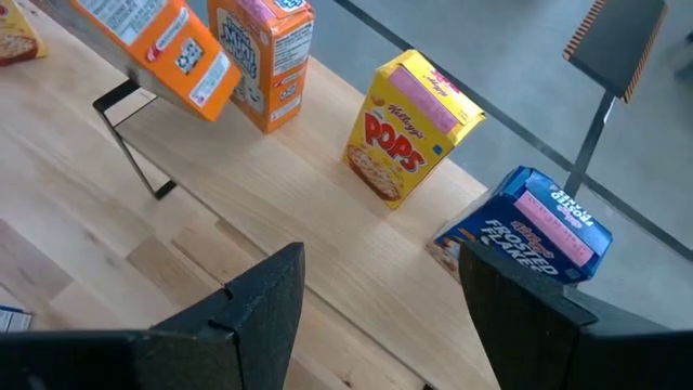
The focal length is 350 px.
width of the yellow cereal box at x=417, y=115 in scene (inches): 3
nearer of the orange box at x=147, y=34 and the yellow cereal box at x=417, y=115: orange box
